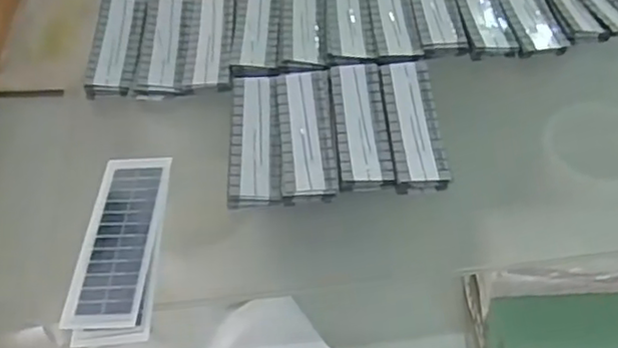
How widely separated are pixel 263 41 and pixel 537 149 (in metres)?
0.26

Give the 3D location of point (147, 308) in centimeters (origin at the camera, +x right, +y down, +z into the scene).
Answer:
(-10.9, 9.1, 45.3)

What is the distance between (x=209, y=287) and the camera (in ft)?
1.74

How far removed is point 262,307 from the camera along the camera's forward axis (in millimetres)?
540

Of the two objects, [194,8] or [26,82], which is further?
[26,82]

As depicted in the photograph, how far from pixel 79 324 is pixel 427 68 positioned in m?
0.33

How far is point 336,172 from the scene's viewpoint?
492 millimetres

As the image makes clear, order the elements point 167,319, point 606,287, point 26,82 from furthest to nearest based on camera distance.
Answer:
point 26,82, point 167,319, point 606,287

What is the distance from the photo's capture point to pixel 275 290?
0.55 m

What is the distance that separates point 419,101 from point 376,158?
6.9 cm

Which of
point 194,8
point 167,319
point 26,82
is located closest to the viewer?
point 167,319

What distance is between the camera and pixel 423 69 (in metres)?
0.55

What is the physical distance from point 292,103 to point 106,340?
0.23 metres

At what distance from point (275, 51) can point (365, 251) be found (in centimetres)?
19.3

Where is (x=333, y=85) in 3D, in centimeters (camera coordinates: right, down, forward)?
(2.1, -7.4, 55.3)

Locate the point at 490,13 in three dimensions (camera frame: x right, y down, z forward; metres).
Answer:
(0.165, -0.146, 0.590)

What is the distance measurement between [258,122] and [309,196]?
0.283 feet

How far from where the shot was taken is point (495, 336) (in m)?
0.48

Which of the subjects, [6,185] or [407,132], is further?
[6,185]

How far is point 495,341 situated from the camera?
483mm

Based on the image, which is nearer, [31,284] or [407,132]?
[407,132]

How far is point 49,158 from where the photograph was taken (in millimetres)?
740

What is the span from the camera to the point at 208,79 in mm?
577
